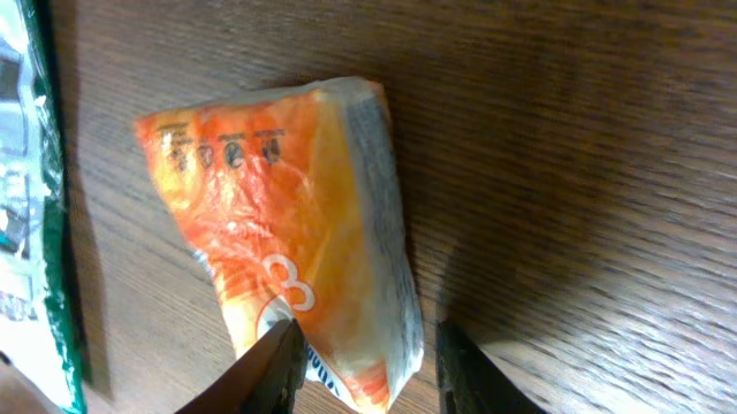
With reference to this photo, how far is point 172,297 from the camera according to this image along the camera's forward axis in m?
0.15

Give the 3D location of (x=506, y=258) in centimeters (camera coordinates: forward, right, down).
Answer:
(8.3, 3.1, 1.2)

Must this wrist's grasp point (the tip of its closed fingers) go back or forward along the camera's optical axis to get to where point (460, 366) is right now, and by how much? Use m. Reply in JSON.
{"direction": "back", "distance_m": 0.024}

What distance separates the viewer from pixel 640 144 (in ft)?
0.21

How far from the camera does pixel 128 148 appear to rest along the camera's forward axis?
0.13 metres

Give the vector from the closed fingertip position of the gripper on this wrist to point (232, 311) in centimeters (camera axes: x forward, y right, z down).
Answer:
(0.1, -3.4, -0.8)

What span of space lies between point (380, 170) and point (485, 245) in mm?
29

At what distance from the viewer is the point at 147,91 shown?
0.11m

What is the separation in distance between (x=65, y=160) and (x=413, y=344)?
15.3 cm

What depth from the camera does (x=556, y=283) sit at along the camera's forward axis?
0.08m

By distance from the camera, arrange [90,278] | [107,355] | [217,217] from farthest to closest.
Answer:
1. [107,355]
2. [90,278]
3. [217,217]

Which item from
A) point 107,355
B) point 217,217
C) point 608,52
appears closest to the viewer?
point 608,52

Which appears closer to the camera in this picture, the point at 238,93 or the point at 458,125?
the point at 458,125

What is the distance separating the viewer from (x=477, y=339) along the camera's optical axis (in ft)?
0.31

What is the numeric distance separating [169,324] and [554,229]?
0.15 m

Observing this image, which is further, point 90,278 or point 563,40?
point 90,278

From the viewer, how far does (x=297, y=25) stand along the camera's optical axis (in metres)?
0.09

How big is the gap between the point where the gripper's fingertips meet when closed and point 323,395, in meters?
0.05

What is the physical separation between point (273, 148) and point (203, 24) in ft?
0.17

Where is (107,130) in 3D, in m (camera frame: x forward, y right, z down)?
(0.130, -0.090, -0.026)

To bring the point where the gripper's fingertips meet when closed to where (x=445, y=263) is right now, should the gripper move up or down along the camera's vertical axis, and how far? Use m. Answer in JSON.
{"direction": "up", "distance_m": 0.021}

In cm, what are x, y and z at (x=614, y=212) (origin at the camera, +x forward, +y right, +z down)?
(7.0, 4.7, 0.1)

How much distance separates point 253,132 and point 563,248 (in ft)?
0.22

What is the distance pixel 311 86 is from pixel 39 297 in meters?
0.17

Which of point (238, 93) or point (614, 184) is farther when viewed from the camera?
point (238, 93)

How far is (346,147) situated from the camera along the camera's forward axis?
7.0cm

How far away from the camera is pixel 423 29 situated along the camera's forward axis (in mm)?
74
